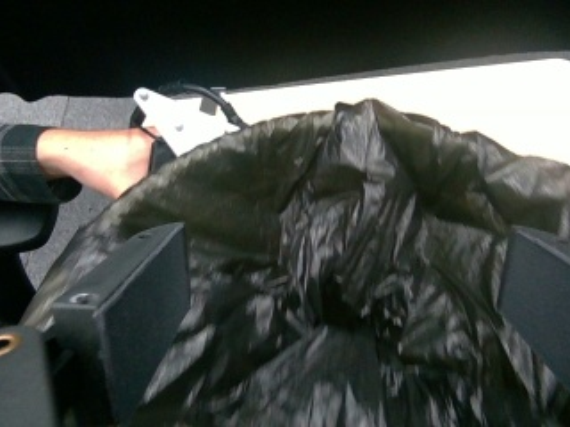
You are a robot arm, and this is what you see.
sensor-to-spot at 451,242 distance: 18.9 centimeters.
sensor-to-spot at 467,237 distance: 18.6 centimeters.
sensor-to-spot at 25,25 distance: 105.8 centimeters.
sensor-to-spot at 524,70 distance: 50.7 centimeters.
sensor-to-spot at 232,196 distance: 18.9 centimeters.
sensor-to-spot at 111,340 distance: 6.6 centimeters.
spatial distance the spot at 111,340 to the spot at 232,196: 12.6 centimeters.
